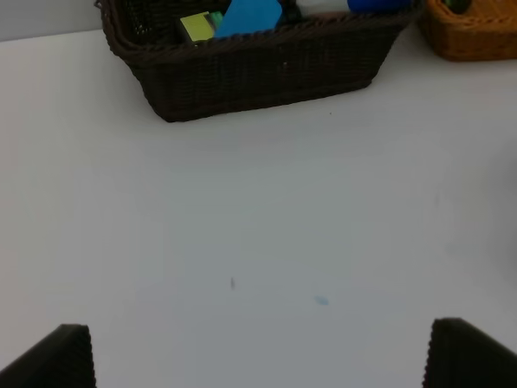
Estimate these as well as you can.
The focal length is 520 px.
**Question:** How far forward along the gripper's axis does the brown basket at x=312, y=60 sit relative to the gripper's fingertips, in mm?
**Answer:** 406 mm

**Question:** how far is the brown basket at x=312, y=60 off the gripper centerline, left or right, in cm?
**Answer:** right: 6.2 cm

